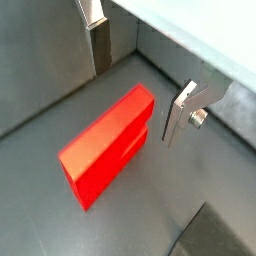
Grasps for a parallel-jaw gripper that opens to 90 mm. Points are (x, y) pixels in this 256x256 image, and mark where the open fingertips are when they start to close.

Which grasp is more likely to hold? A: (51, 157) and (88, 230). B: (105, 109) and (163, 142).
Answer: B

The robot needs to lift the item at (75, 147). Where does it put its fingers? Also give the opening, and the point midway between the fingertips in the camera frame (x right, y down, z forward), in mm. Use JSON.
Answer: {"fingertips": [[92, 123], [133, 176]], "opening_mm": 67, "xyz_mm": [-15, 16, 169]}

